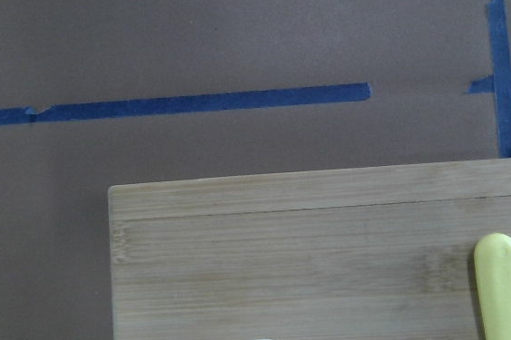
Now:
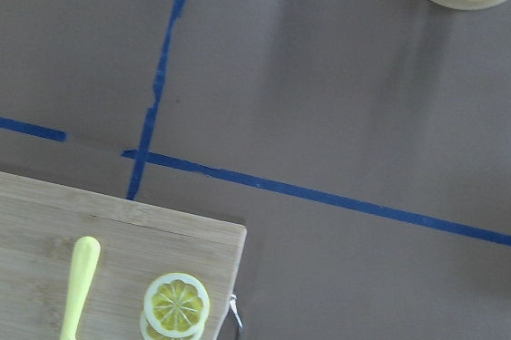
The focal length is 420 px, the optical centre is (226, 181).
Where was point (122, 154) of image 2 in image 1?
[470, 90]
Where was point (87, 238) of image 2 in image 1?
[496, 237]
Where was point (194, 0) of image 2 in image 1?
out of view
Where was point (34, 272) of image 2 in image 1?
[409, 326]
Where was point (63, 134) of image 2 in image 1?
[365, 87]
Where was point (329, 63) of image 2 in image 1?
out of view
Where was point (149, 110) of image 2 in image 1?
[490, 7]
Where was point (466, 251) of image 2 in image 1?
out of view
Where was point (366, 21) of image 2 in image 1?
out of view
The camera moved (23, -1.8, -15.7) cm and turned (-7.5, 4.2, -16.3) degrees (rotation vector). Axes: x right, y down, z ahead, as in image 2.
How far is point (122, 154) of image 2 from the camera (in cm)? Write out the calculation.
Same point in image 1: (470, 90)
Lens distortion: small
Corrected for the turn = (470, 90) rotated by (7.5, -4.2, 16.3) degrees = (459, 104)
Disparity in x = 459 - 122 = 337 px
Pixels from centre = 459 - 226 = 233 px
Depth = (focal length × move right - pixels from centre × move ahead) / disparity = (420 × 23 - 233 × (-15.7)) / 337 = (9660 - (-3658.1)) / 337 = 13318.1 / 337 = 39.5 cm
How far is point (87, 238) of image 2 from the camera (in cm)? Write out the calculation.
Same point in image 1: (496, 237)
Lens distortion: small
Corrected for the turn = (496, 237) rotated by (7.5, -4.2, 16.3) degrees = (433, 246)
Disparity in x = 433 - 87 = 346 px
Pixels from centre = 433 - 226 = 207 px
Depth = (focal length × move right - pixels from centre × move ahead) / disparity = (420 × 23 - 207 × (-15.7)) / 346 = (9660 - (-3249.9)) / 346 = 12909.9 / 346 = 37.3 cm
